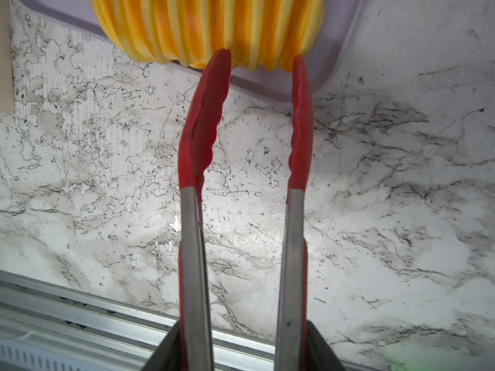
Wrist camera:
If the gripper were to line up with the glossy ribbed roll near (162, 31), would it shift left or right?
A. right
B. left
B
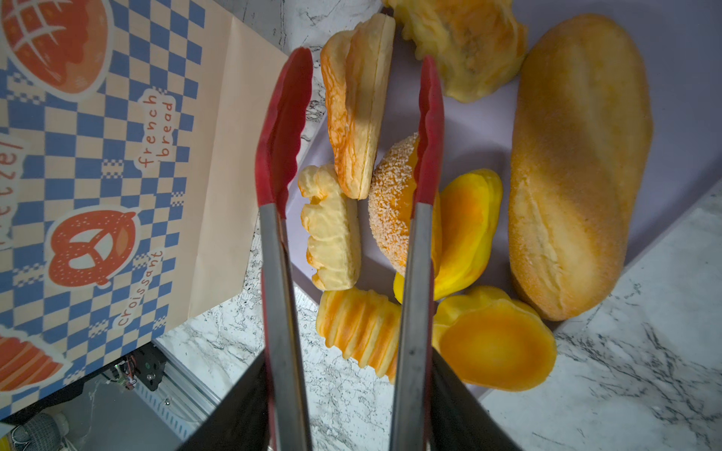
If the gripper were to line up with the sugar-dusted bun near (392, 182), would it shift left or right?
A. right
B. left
A
